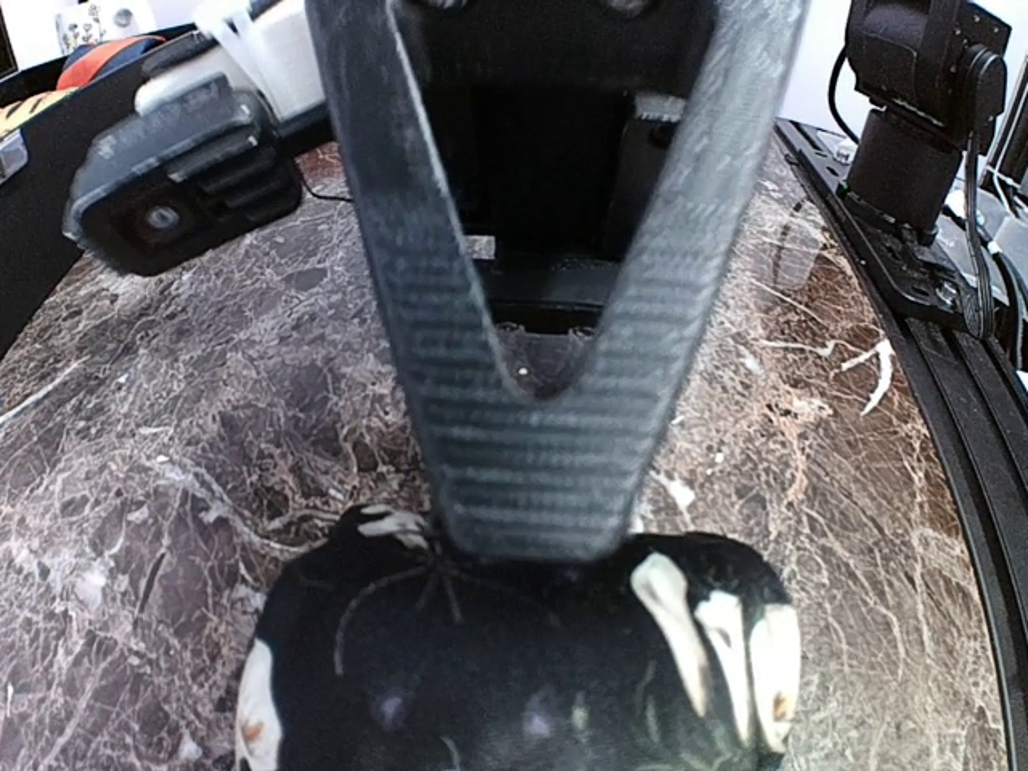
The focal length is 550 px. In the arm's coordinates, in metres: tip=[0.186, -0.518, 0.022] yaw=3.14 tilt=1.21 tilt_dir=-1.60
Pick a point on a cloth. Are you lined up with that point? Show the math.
Cloth: pixel (405, 654)
Spot straight below the gripper: (513, 679)
Gap right in the image ≈ -0.014 m
Gap up in the image ≈ -0.012 m (measured in the arm's xy plane; from this camera angle, the point appears above the landing spot)
Image right, in the arm's axes = (cos(yaw), sin(yaw)) = (cos(3.14), sin(3.14)) = (-1.000, 0.002)
Image up, in the arm's axes = (-sin(yaw), cos(yaw)) = (-0.002, -1.000)
Move = gap right × image right + gap up × image up = -0.014 × (-1.000, 0.002) + (-0.012) × (-0.002, -1.000) = (0.014, 0.012) m
Goal = tip + move = (0.186, -0.518) + (0.014, 0.012) = (0.200, -0.506) m
Distance to move = √(0.014² + 0.012²) = 0.018 m
Lined up (within 0.02 m)? 0.018 < 0.02, so yes
